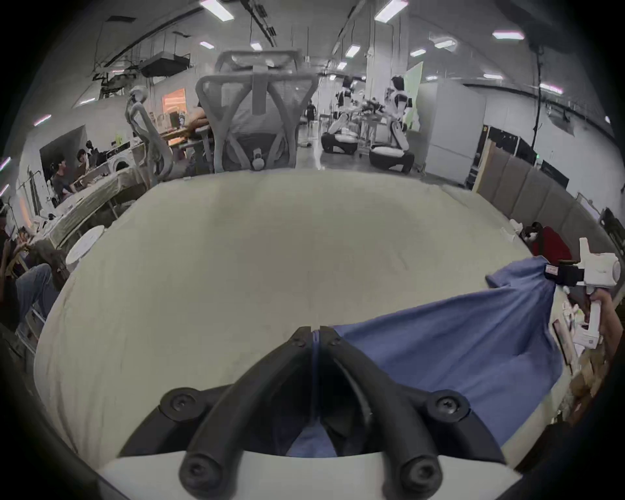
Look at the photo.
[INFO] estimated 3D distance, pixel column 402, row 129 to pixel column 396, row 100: 49 centimeters.
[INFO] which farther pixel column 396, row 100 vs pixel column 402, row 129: Pixel column 402, row 129.
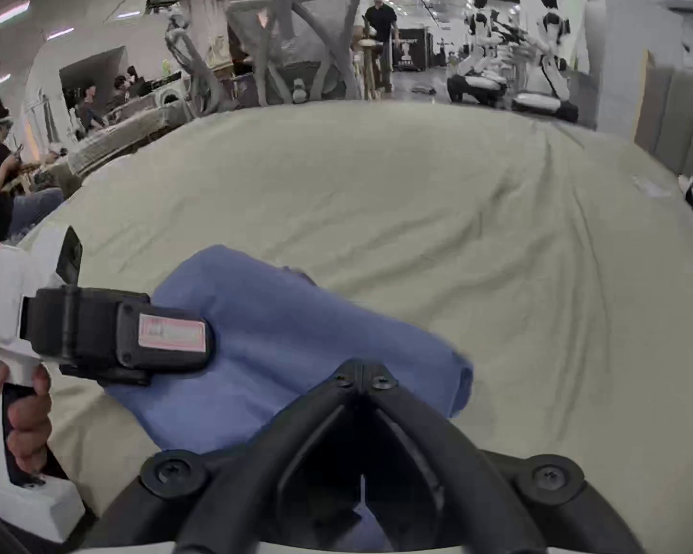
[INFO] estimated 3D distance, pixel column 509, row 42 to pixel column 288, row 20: 285 centimeters.
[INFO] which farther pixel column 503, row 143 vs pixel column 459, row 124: Pixel column 459, row 124.
